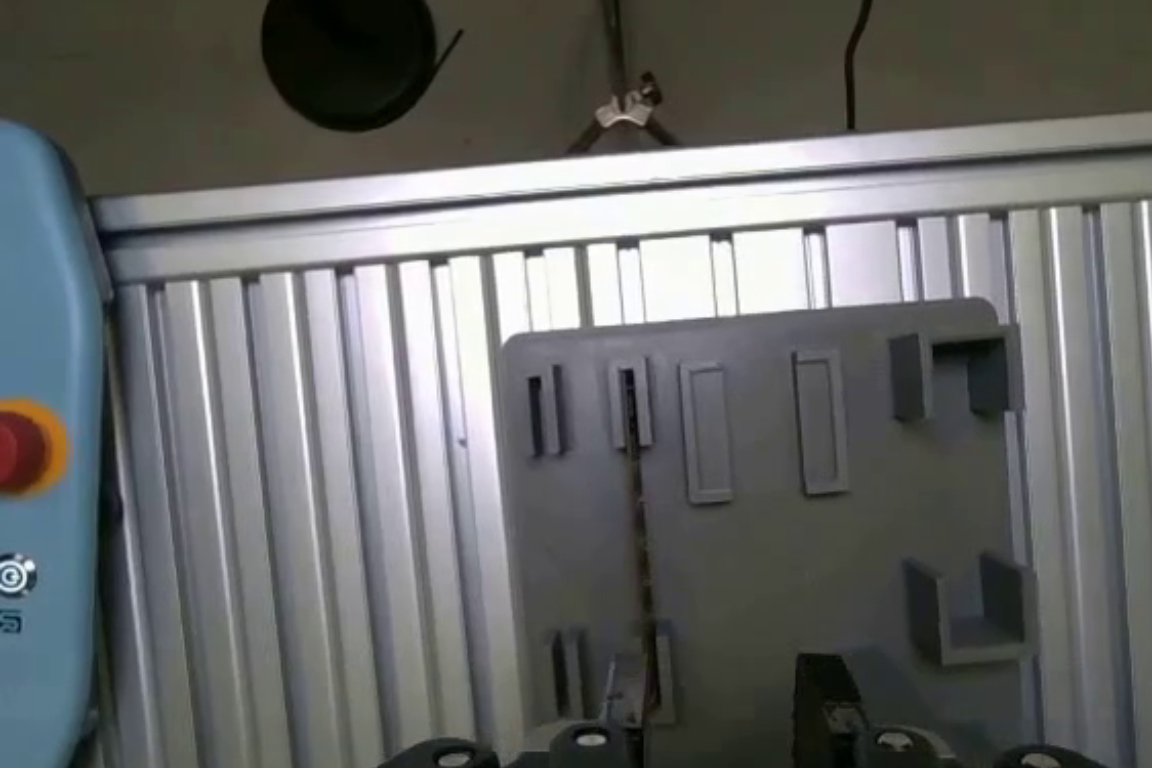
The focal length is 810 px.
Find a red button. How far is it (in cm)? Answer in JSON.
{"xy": [25, 449], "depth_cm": 29.2}
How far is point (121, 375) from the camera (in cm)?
33.6
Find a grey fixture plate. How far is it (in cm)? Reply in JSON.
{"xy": [827, 445], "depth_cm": 33.0}
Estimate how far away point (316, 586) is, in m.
0.340
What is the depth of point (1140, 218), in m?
0.344
